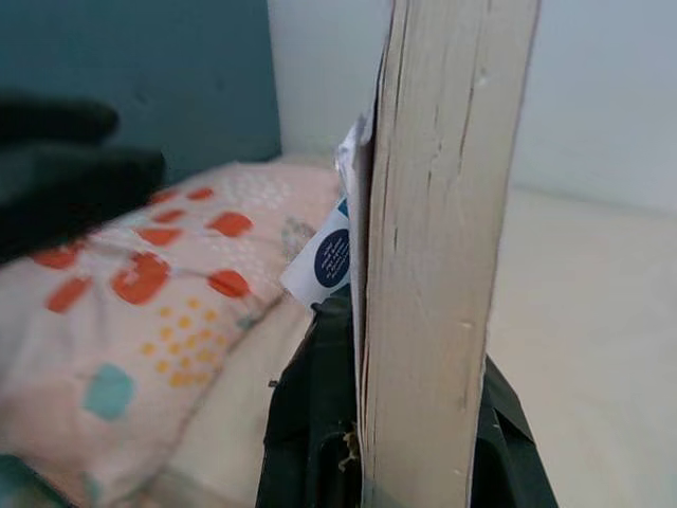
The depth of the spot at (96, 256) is 56 centimeters.
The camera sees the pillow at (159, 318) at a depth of 51 centimeters.
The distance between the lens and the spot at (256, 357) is 60 centimeters.
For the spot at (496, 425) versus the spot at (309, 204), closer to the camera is the spot at (496, 425).
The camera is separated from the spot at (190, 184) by 79 centimeters.
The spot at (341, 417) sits 7 centimeters from the camera.
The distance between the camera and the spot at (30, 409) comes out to 45 centimeters.
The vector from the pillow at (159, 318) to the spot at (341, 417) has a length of 50 centimeters.
